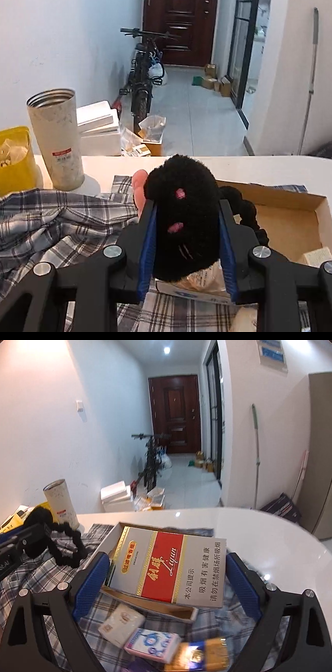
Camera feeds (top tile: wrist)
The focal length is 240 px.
I'd like the distance from the camera to the yellow tub at (8, 158). Report lengths in m.
=> 0.361 meters.
Guess how far the black plush toy at (183, 190) is from the lens. Report lengths in m.
=> 0.113 meters.
I'd like to know which is nearer the camera: point (60, 51) or the plaid shirt at (12, 232).
=> The plaid shirt at (12, 232).
